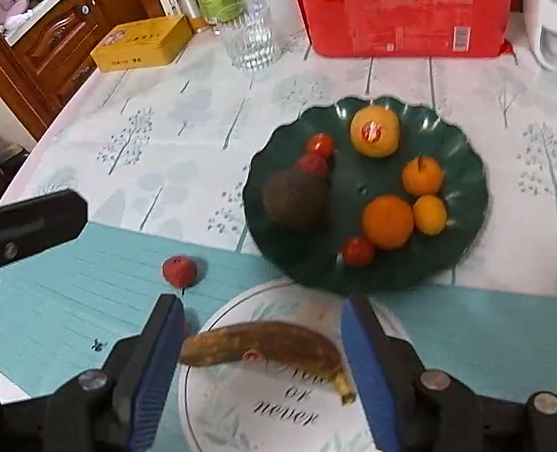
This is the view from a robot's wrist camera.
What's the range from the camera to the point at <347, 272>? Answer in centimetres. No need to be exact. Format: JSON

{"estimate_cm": 35}

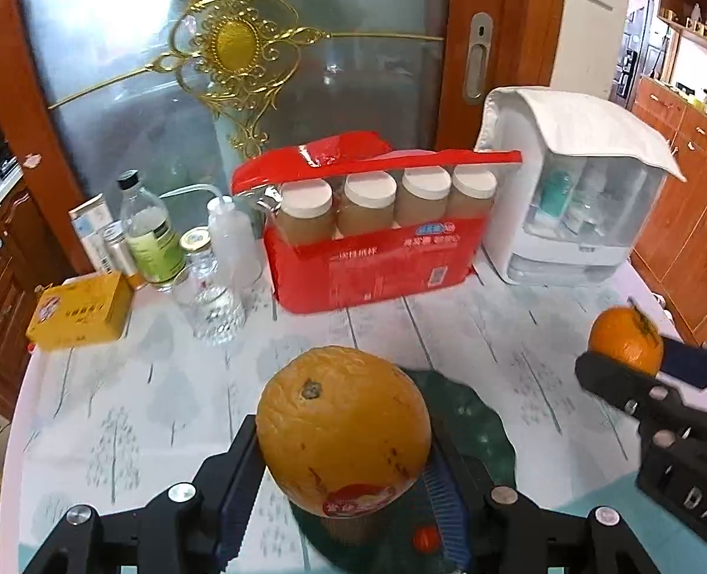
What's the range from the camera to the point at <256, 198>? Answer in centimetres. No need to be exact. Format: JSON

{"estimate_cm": 35}

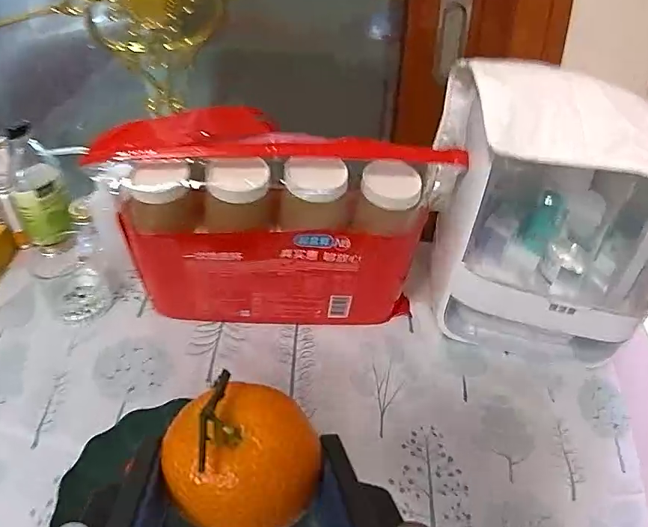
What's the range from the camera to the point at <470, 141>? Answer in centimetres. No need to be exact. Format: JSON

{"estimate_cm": 40}

